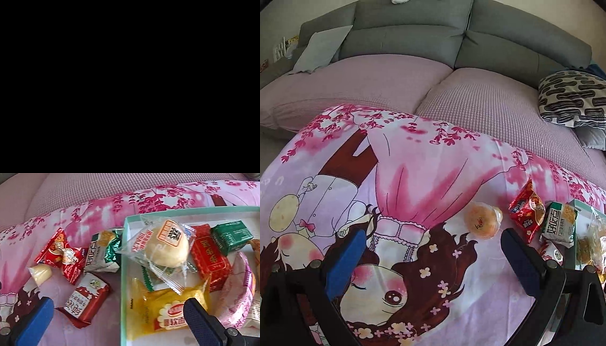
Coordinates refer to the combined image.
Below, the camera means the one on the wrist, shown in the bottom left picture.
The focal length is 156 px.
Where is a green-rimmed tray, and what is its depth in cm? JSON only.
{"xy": [124, 276], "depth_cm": 20.2}
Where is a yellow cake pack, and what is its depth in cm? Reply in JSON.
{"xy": [167, 317], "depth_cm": 13.9}
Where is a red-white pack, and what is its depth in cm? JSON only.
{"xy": [86, 300], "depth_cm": 19.9}
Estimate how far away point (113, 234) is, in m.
0.228
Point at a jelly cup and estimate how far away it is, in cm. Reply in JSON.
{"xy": [41, 273], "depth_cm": 24.9}
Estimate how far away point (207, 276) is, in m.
0.160
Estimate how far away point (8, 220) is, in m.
0.474
